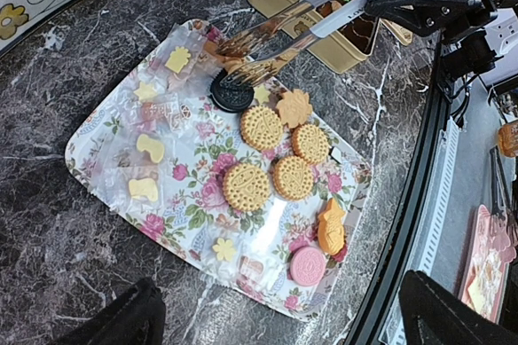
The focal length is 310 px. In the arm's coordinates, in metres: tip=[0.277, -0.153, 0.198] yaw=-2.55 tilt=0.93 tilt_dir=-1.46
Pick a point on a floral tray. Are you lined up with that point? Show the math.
Floral tray: pixel (193, 214)
Spot straight below the gripper: (170, 261)
Gap right in the picture ≈ 0.019 m
Gap up in the picture ≈ 0.045 m
Picture right, in the arm's axes = (cos(yaw), sin(yaw)) = (cos(-2.55), sin(-2.55)) = (-0.830, -0.558)
Picture up, in the arm's axes = (-sin(yaw), cos(yaw)) = (0.558, -0.830)
Move = gap right · picture right + gap up · picture up = 0.019 · (-0.830, -0.558) + 0.045 · (0.558, -0.830) = (0.009, -0.048) m
Target = tip + move = (0.277, -0.153) + (0.009, -0.048) = (0.286, -0.201) m
Length of the move = √(0.009² + (-0.048)²) = 0.049 m
Lined up (within 0.02 m)? 0.049 ≥ 0.02, so no
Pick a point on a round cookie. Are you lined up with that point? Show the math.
Round cookie: pixel (293, 172)
Spot straight below the gripper: (170, 261)
Gap right in the picture ≈ 0.120 m
Gap up in the picture ≈ 0.094 m
Picture right, in the arm's axes = (cos(yaw), sin(yaw)) = (cos(-2.55), sin(-2.55)) = (-0.830, -0.558)
Picture up, in the arm's axes = (-sin(yaw), cos(yaw)) = (0.558, -0.830)
Move = gap right · picture right + gap up · picture up = 0.120 · (-0.830, -0.558) + 0.094 · (0.558, -0.830) = (-0.047, -0.145) m
Target = tip + move = (0.277, -0.153) + (-0.047, -0.145) = (0.230, -0.298) m
Length of the move = √((-0.047)² + (-0.145)²) = 0.152 m
Lined up (within 0.02 m)? 0.152 ≥ 0.02, so no
